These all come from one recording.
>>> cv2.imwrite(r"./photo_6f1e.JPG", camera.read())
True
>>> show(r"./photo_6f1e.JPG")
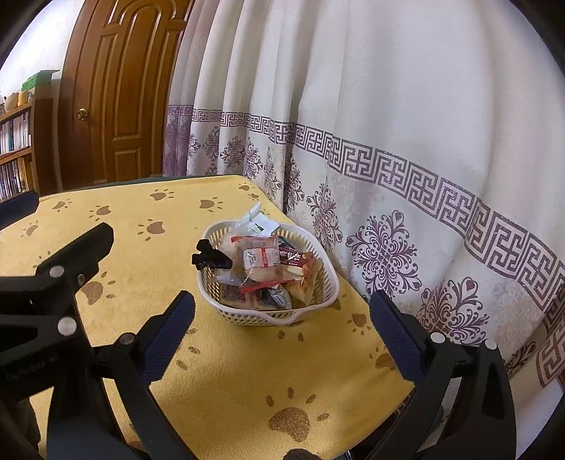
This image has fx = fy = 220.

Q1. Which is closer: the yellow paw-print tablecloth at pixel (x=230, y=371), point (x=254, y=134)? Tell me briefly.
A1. The yellow paw-print tablecloth at pixel (x=230, y=371), by the look of it.

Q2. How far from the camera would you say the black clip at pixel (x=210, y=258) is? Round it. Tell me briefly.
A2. I'd estimate 21cm.

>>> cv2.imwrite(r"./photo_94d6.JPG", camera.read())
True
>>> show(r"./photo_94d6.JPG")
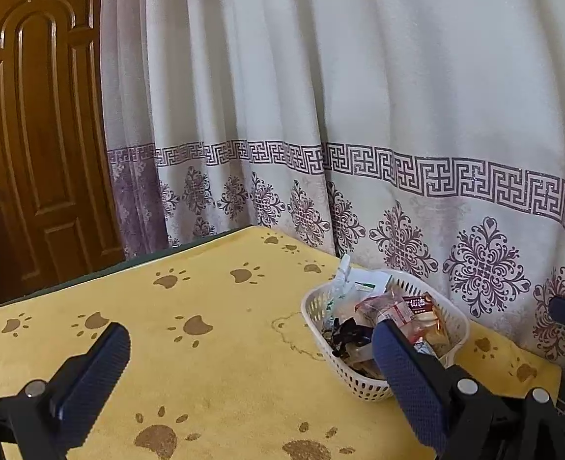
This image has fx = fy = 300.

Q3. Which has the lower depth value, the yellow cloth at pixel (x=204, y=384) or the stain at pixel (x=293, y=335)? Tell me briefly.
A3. The yellow cloth is closer.

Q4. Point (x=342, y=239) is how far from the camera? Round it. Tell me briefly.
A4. Around 56cm.

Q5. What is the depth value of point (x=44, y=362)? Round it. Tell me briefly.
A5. Close to 28cm.

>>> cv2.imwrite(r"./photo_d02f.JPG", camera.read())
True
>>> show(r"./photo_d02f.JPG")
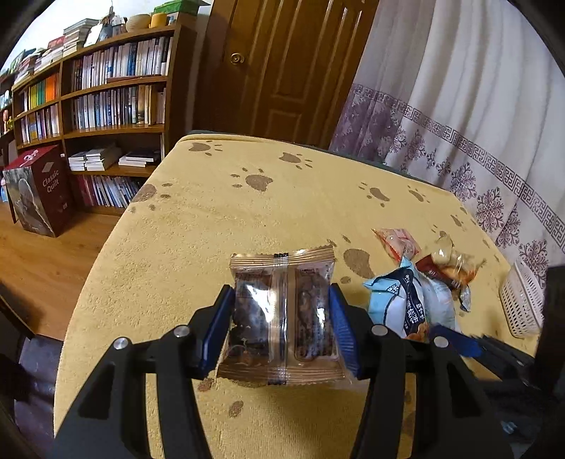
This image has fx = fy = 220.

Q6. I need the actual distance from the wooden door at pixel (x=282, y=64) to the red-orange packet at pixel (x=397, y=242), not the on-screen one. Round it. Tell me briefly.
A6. About 111cm, straight-line.

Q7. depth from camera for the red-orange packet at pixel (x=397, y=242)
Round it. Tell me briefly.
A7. Maybe 24cm.

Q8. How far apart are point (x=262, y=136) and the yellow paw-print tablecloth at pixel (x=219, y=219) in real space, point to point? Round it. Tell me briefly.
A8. Roughly 108cm.

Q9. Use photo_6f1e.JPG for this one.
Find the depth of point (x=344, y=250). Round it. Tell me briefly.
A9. Around 33cm.

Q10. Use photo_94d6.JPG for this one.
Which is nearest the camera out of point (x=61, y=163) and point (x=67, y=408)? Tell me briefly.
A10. Looks like point (x=67, y=408).

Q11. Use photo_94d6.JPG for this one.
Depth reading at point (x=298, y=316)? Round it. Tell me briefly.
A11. Close to 41cm.

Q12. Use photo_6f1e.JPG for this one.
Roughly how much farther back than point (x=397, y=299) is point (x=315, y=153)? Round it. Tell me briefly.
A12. About 12cm.

